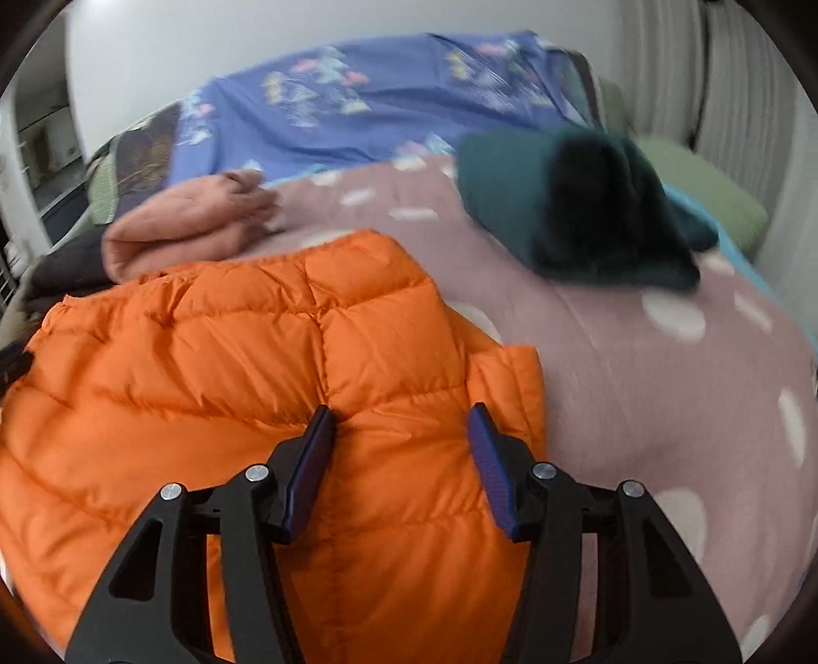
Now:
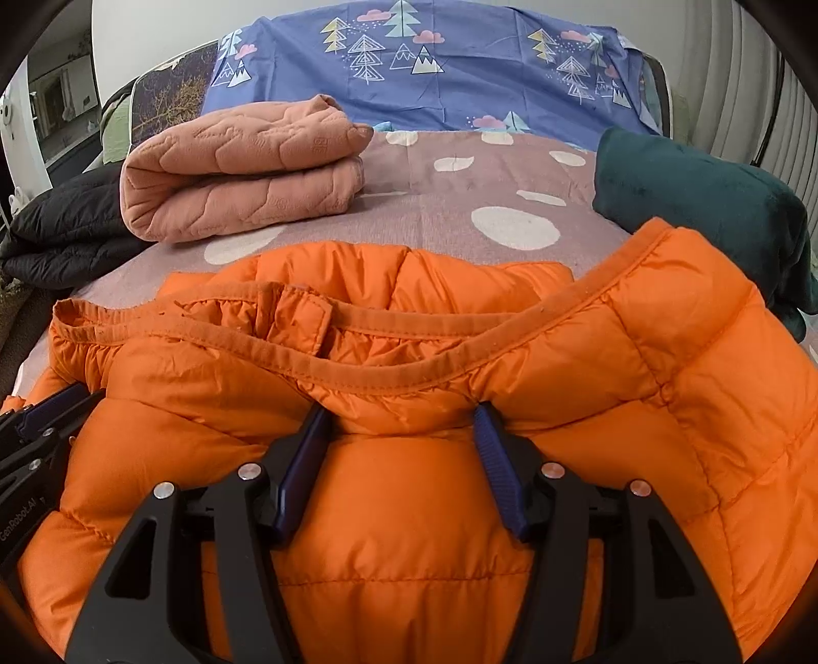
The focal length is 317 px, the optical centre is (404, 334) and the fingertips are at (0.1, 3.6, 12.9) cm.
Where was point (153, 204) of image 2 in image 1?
[124, 262]
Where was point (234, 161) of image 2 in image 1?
[166, 232]
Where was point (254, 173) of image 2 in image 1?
[179, 237]
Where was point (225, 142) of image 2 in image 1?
[159, 221]
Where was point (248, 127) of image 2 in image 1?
[171, 210]
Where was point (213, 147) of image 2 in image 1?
[153, 225]
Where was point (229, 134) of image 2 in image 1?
[160, 216]
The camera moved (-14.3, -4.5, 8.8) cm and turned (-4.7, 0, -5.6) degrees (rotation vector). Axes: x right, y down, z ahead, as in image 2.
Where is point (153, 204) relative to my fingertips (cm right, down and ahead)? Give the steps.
In image 1: (124, 262)
Lens distortion: too large to triangulate
Depth ≈ 17.6 cm
Right of the camera ≈ -19.9 cm
Down from the camera ≈ -10.4 cm
Offset = (right, down, depth) − fingertips = (-19.9, -10.4, 17.6) − (0.1, 3.6, 12.9) = (-20.0, -14.0, 4.7) cm
Would closing now pinch that exact spot? no
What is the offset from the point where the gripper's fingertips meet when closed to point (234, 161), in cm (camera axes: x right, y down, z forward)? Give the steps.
In image 1: (166, 232)
Lens distortion: too large to triangulate
Depth ≈ 18.3 cm
Right of the camera ≈ -12.5 cm
Down from the camera ≈ -12.8 cm
Offset = (right, down, depth) − fingertips = (-12.5, -12.8, 18.3) − (0.1, 3.6, 12.9) = (-12.6, -16.4, 5.4) cm
Would closing now pinch that exact spot? no
